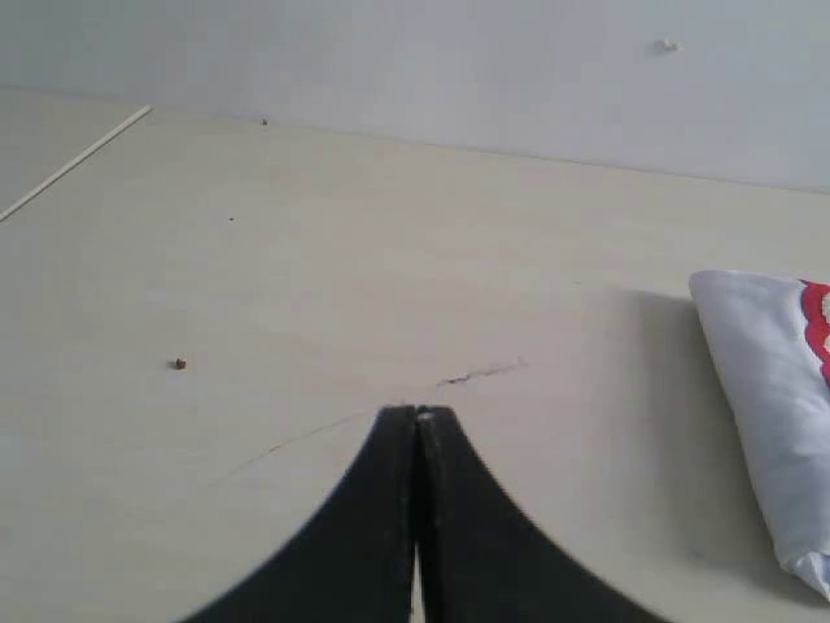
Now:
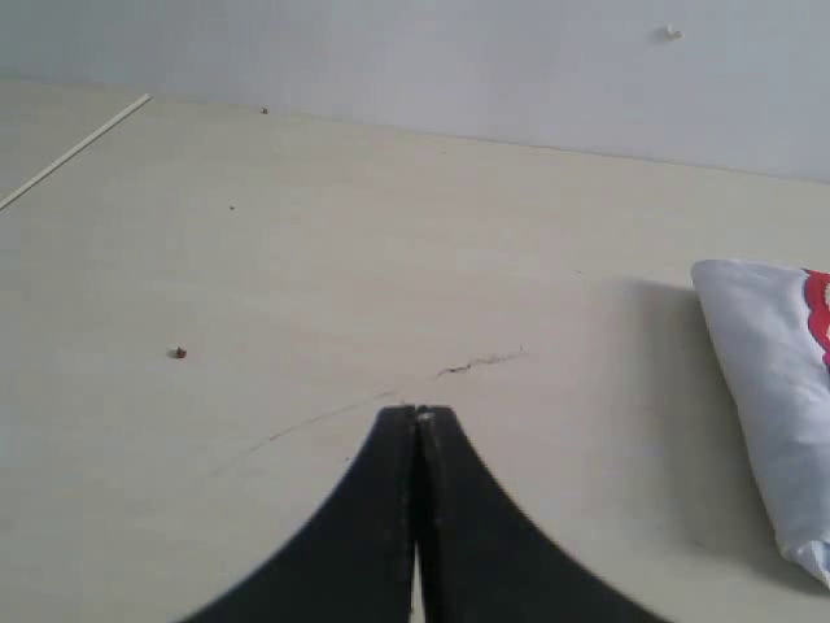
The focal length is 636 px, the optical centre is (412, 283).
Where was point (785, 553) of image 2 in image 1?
[784, 565]
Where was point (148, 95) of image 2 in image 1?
[148, 107]
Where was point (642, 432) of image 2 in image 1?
[641, 444]
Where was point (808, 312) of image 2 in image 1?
[805, 323]
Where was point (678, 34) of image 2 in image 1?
[676, 46]
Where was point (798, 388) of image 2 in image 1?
[796, 400]
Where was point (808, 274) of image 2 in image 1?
[805, 285]
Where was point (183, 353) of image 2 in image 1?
[182, 364]
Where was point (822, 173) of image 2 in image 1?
[819, 184]
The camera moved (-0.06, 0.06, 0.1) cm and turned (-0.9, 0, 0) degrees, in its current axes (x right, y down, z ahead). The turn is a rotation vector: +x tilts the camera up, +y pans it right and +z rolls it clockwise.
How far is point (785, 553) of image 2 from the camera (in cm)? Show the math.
In image 1: (784, 565)
Lens distortion: small
Without the rotation = (784, 565) rotated by (0.9, 0, 0) degrees = (781, 553)
Shift in x = 781 - 785 = -4 px, too small to triangulate
Estimated depth ≈ 28.6 cm
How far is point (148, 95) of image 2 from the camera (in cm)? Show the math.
In image 1: (148, 107)
Lens distortion: small
Without the rotation = (148, 107) rotated by (0.9, 0, 0) degrees = (147, 96)
Shift in x = 147 - 148 = -1 px, too small to triangulate
Estimated depth ≈ 69.9 cm
